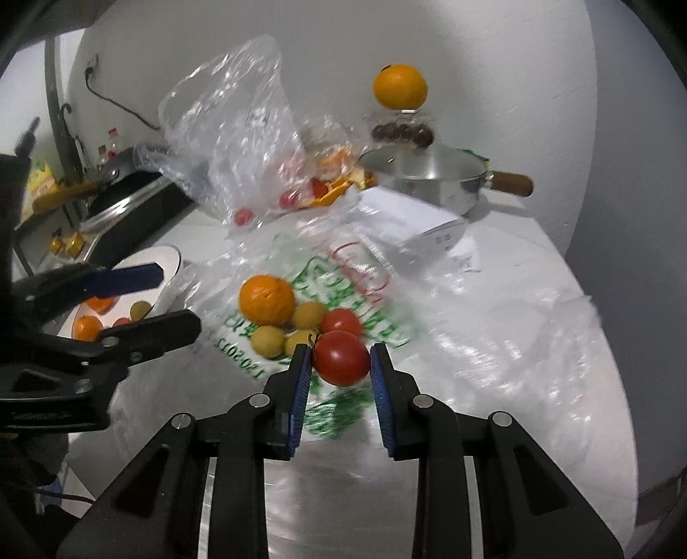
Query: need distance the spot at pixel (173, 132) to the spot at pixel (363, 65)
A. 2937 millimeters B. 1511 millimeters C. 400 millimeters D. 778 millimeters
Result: C
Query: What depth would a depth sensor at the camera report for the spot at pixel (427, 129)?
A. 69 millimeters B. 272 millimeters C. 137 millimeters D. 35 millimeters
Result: B
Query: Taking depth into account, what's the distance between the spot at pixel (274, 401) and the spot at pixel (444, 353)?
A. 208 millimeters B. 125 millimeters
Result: B
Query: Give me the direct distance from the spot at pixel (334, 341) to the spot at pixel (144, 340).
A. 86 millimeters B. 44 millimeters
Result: A
